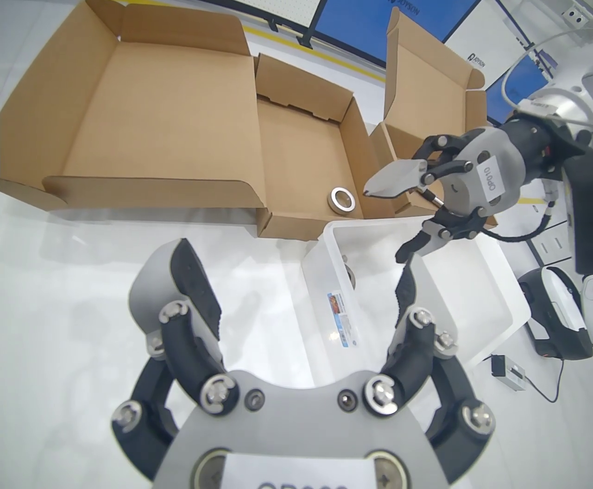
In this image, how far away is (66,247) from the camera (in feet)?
0.719

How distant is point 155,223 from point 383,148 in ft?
1.410

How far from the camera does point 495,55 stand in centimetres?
239.4

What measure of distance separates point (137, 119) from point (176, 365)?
1.071ft

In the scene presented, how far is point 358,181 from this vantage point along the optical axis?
1.444ft

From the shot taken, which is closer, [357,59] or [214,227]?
[214,227]

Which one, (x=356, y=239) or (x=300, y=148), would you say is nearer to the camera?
(x=356, y=239)

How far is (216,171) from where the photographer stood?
0.264 m

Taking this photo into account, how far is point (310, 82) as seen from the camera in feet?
1.393

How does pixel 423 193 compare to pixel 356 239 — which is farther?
pixel 423 193

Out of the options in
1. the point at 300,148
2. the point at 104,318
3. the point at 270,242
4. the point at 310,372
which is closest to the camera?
the point at 104,318

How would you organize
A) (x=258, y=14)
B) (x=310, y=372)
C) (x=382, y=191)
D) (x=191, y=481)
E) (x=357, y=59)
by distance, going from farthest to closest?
(x=357, y=59), (x=258, y=14), (x=310, y=372), (x=382, y=191), (x=191, y=481)

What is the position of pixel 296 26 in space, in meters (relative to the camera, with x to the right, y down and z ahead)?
(-0.005, -1.978, 1.890)

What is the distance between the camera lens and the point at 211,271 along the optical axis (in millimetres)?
272

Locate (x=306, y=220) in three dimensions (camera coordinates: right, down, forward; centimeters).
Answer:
(1.4, -3.3, 29.0)

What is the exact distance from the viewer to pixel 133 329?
217 millimetres

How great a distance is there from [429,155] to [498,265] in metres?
0.583

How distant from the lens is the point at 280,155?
0.397m

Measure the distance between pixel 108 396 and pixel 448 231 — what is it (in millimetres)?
351

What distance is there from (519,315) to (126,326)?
2.635 ft

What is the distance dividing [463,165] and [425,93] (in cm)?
48.9

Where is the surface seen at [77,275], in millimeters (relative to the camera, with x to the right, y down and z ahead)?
(-223, 31, 214)

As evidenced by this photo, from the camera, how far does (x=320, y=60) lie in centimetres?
201.0
